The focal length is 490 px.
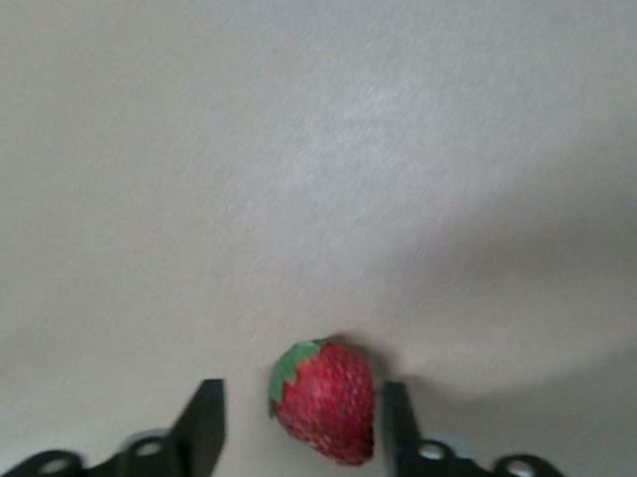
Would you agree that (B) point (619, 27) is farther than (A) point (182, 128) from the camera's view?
No

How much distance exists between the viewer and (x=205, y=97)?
0.177 metres

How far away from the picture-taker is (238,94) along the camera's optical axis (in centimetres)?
17.2

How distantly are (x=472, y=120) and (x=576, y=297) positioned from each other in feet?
0.200

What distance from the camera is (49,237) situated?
0.693ft

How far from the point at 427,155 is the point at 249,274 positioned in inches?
2.97

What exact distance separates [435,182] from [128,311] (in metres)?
0.132

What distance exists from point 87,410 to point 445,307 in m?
0.160

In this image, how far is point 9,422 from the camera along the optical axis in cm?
23.3

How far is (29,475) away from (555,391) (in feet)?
0.454

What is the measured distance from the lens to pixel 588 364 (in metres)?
0.141

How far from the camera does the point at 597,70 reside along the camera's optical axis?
0.434 ft

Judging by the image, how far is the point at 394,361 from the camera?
0.532 feet

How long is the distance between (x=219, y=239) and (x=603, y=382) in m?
0.134

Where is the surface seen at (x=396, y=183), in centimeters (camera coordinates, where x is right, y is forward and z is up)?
(2.5, 15.6, 1.8)

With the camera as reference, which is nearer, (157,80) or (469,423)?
(469,423)

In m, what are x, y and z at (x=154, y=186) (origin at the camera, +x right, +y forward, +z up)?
(-0.063, 0.190, 0.020)

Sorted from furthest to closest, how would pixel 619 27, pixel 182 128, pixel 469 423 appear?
pixel 182 128
pixel 469 423
pixel 619 27

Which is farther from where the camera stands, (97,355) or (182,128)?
(97,355)

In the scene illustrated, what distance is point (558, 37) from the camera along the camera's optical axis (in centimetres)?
13.5

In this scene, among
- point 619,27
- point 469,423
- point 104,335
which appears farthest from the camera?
point 104,335

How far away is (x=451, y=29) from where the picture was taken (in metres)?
0.145

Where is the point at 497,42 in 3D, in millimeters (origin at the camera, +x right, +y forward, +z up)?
(53, 141, 58)
